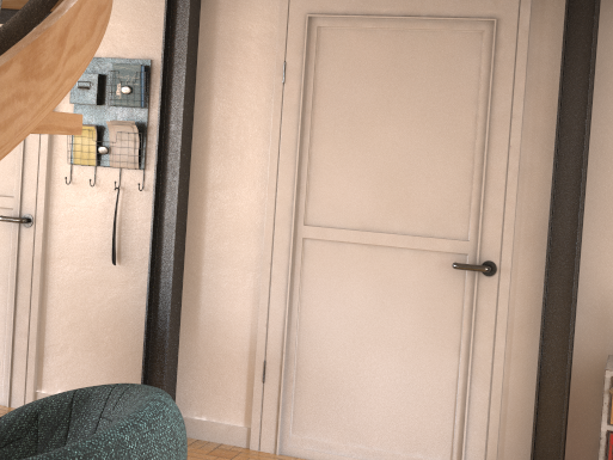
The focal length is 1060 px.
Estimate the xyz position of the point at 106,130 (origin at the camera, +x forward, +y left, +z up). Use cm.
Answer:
(547, 104, 52)

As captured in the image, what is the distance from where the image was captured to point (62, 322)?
5.63 meters

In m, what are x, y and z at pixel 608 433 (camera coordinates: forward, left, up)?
(4.74, -1.32, -0.89)

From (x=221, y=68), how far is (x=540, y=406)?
221 cm

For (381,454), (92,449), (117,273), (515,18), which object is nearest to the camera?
(92,449)

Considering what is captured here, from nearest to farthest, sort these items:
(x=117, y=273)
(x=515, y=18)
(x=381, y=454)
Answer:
(x=515, y=18) → (x=381, y=454) → (x=117, y=273)

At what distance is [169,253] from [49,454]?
3.33m

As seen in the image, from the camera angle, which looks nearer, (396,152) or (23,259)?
(396,152)

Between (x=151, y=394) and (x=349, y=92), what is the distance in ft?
9.57

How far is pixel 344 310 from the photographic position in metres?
5.13

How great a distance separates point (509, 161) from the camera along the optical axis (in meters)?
4.83

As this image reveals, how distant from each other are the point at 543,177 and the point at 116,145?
7.04 feet

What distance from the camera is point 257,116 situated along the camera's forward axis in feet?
17.1

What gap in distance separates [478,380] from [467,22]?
5.40 ft

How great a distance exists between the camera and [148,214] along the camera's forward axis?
17.8 feet

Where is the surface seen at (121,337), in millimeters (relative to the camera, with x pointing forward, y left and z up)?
(5525, 968, -560)

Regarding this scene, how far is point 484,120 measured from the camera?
4856mm

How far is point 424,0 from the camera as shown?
490 centimetres

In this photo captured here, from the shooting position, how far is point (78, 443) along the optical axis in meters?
2.05

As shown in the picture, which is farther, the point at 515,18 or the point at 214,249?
the point at 214,249

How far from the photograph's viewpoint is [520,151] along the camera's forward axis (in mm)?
4821

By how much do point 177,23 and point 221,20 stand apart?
0.73 ft

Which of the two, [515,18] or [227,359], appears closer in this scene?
[515,18]
